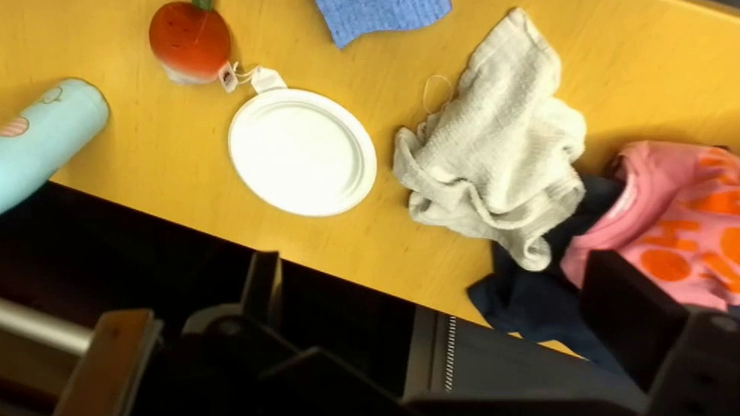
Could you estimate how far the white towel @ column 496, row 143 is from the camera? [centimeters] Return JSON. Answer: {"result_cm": 50.6}
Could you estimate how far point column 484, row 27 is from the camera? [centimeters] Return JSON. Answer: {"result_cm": 50.2}
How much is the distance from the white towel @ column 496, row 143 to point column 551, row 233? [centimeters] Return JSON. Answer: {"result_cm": 11.7}
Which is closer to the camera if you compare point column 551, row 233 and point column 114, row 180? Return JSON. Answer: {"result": "point column 551, row 233"}
